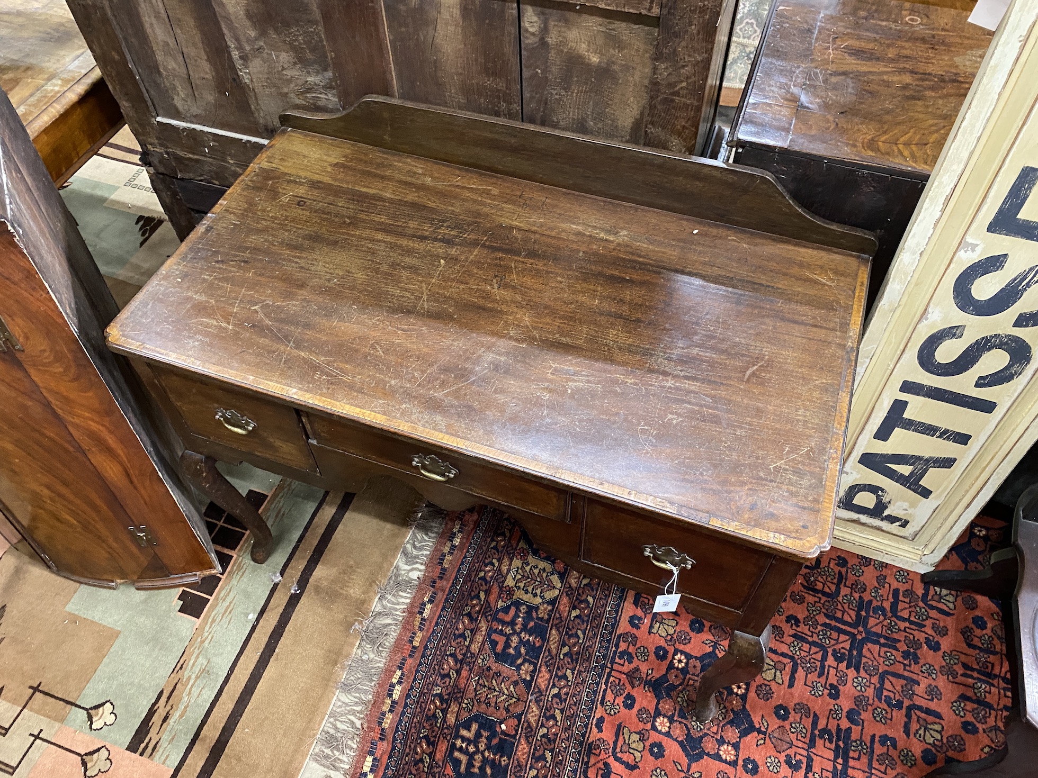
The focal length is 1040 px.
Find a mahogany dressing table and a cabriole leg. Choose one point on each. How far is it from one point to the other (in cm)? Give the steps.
Mahogany dressing table: pixel (522, 346), depth ≈ 153.9 cm
Cabriole leg: pixel (229, 500), depth ≈ 193.5 cm
Difference in the image plane ≈ 60.6 cm
Depth difference = 193.5 − 153.9 = 39.6 cm
Straight-line distance = √(difference in the image plane² + depth difference²) = √(60.6² + 39.6²) = 72.4 cm
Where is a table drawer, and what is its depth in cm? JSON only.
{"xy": [434, 470], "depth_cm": 156.7}
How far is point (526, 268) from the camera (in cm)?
163.4
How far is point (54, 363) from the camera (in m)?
1.674
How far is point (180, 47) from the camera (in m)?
1.878
